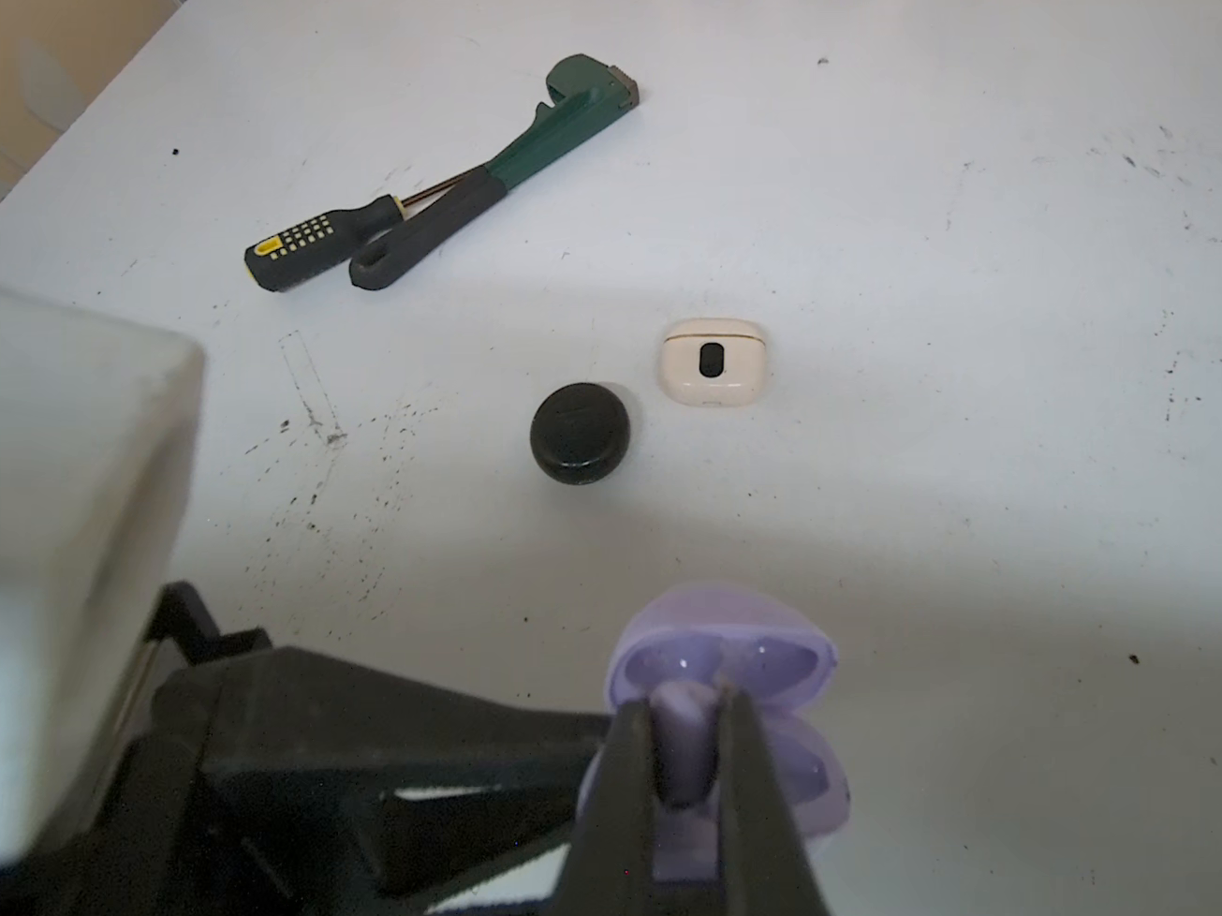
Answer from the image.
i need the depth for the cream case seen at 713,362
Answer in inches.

Its depth is about 12.2 in.

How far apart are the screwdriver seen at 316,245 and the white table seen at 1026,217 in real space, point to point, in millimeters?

Straight line: 424 mm.

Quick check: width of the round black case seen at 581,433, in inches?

Probably around 1.9 in.

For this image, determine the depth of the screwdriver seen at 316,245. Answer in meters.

0.379 m from the camera.

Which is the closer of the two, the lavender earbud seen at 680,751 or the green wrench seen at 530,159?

I'd say the lavender earbud.

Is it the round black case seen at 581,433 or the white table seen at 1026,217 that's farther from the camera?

I think the white table.

